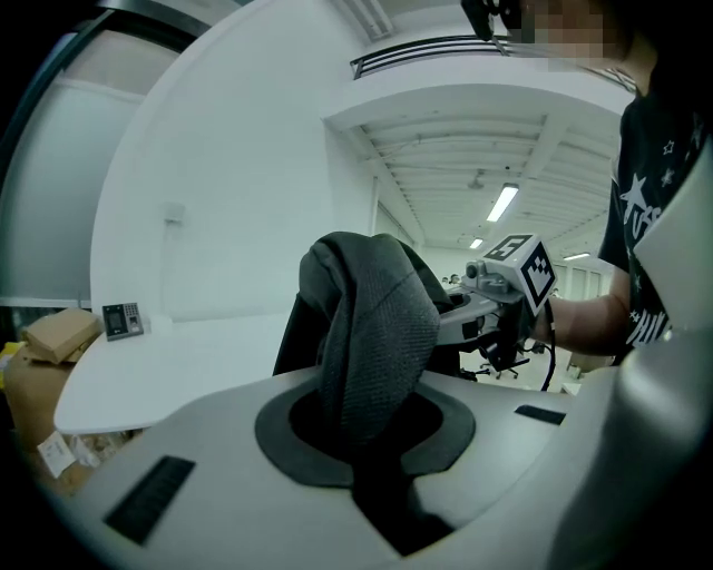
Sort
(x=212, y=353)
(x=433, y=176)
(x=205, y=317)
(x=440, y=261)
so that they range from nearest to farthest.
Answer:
(x=212, y=353) < (x=205, y=317) < (x=433, y=176) < (x=440, y=261)

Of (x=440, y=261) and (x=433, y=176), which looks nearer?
(x=433, y=176)

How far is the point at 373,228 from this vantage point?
2.290 metres

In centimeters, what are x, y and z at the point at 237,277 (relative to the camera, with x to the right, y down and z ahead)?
(-69.1, -3.2, 84.7)

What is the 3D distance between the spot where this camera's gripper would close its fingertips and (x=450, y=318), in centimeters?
10.5

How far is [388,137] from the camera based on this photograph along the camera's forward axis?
1.590 m

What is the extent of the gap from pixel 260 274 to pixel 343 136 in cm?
162.5

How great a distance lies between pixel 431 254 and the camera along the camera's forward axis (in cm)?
576.6

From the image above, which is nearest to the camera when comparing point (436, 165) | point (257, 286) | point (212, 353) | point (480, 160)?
point (212, 353)

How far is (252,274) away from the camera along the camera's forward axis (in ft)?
3.042

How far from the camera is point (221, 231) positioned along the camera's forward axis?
2.377 feet

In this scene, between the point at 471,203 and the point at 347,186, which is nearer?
the point at 347,186

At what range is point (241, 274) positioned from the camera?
2.835 feet

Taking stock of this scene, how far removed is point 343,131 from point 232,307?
1.860 m

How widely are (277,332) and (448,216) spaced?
13.759 feet

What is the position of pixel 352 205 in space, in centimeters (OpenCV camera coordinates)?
(-6.1, -90.0, 182.8)

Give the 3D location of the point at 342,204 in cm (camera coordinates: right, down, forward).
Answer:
(-16.0, -82.9, 165.5)

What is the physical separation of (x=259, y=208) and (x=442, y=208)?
142.27 inches

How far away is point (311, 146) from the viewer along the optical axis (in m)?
1.131

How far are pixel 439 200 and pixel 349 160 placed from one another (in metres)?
2.202

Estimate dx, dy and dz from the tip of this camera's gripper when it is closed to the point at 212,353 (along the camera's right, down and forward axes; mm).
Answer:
(-692, 277, 499)

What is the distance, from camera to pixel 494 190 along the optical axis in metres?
2.064

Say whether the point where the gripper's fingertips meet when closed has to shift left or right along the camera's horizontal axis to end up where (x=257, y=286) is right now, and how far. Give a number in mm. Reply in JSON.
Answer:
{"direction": "left", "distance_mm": 638}

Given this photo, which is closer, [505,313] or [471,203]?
[505,313]

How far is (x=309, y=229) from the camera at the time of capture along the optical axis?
130.4 cm

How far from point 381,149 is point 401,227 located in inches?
100.35

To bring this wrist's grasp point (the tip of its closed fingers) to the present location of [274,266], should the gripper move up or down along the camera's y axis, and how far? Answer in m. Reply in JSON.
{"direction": "up", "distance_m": 0.167}
